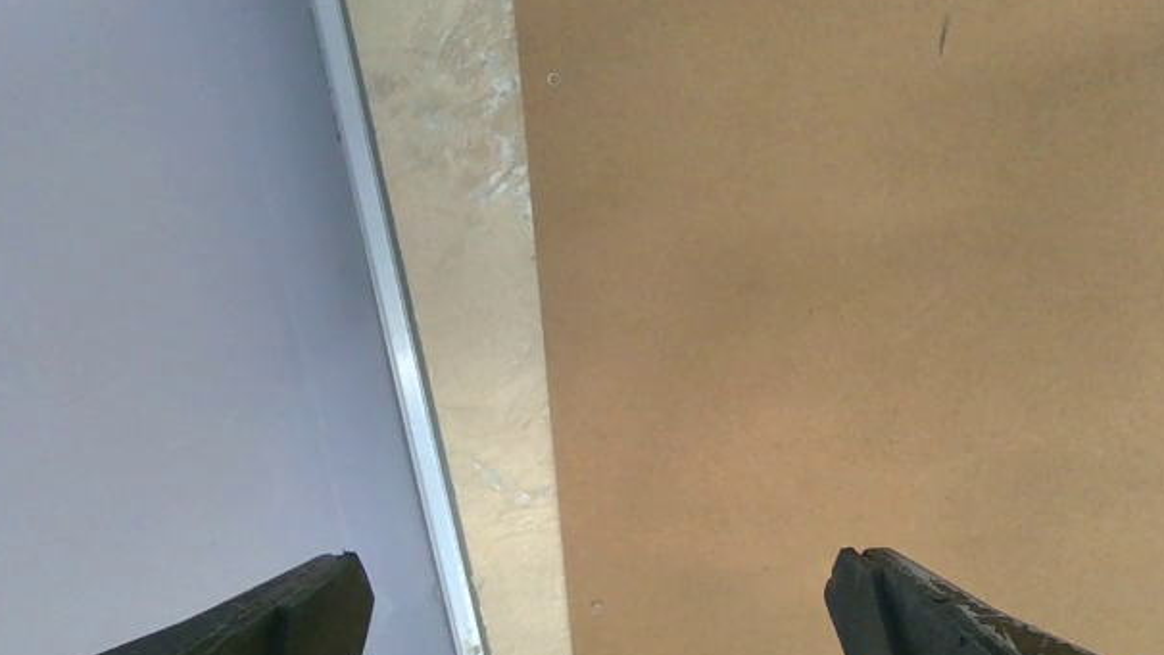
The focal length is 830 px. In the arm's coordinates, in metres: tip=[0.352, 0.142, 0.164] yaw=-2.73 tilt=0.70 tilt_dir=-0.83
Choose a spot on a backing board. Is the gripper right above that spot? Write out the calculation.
Backing board: pixel (976, 308)
Going straight down, the gripper lands at: (737, 433)
Offset right in the picture ≈ 0.076 m
Offset up in the picture ≈ 0.044 m
Picture right, in the arm's axes = (cos(yaw), sin(yaw)) = (cos(-2.73), sin(-2.73)) = (-0.916, -0.400)
Picture up, in the arm's axes = (-sin(yaw), cos(yaw)) = (0.400, -0.916)
Move = offset right × picture right + offset up × picture up = 0.076 × (-0.916, -0.400) + 0.044 × (0.400, -0.916) = (-0.052, -0.071) m
Goal = tip + move = (0.352, 0.142) + (-0.052, -0.071) = (0.300, 0.071) m
Length of the move = √((-0.052)² + (-0.071)²) = 0.088 m
Lined up (within 0.02 m)? 0.088 ≥ 0.02, so no
